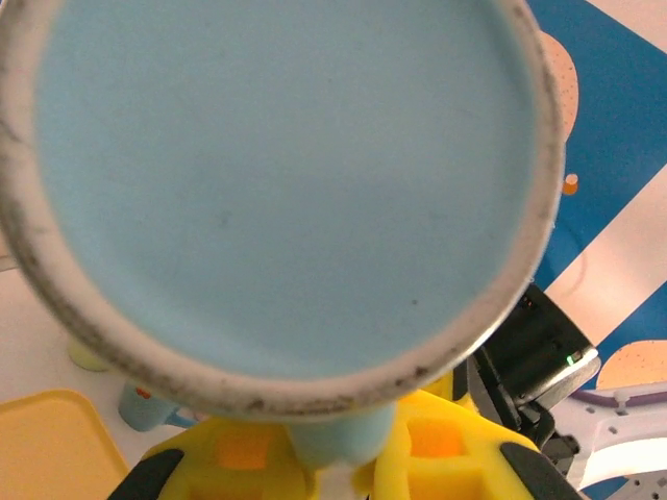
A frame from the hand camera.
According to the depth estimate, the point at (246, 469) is 0.058 metres from the camera.
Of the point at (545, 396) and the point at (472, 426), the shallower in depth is the point at (472, 426).
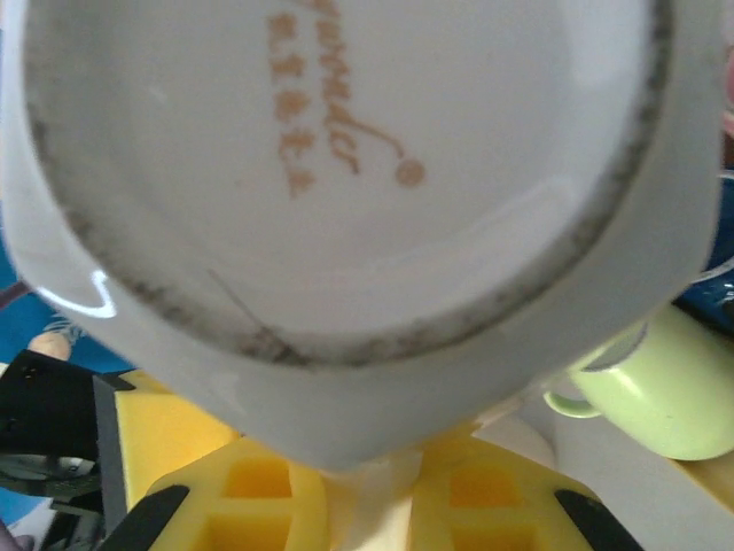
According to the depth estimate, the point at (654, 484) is 0.300 metres from the camera.
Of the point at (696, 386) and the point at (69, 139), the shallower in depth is the point at (69, 139).
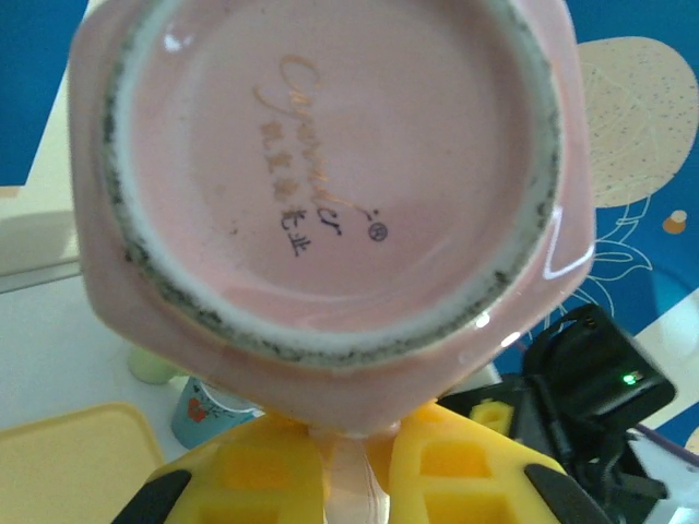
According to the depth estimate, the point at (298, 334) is 0.061 metres from the camera.
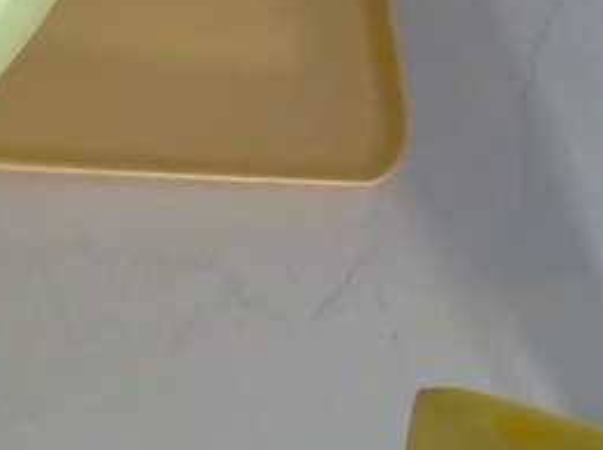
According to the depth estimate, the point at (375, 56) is 0.411 metres from the camera.
